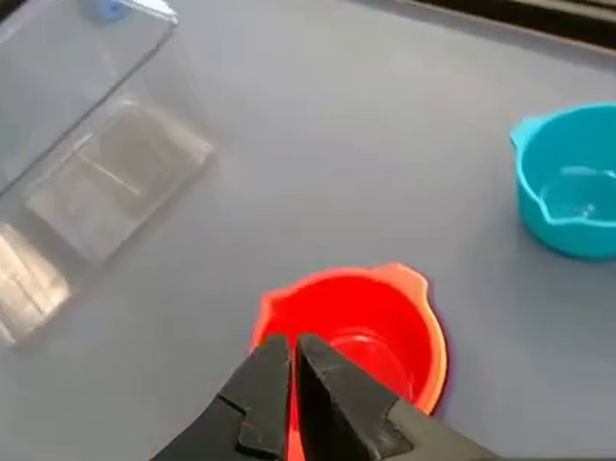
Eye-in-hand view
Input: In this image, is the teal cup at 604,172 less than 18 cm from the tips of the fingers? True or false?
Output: False.
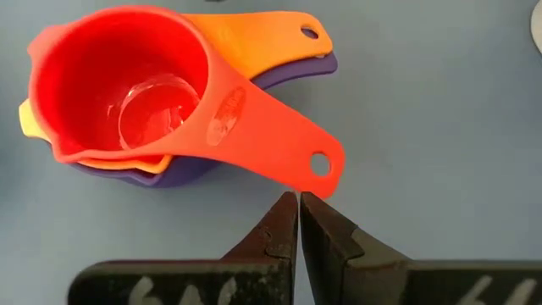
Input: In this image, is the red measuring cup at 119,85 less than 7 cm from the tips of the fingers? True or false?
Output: False.
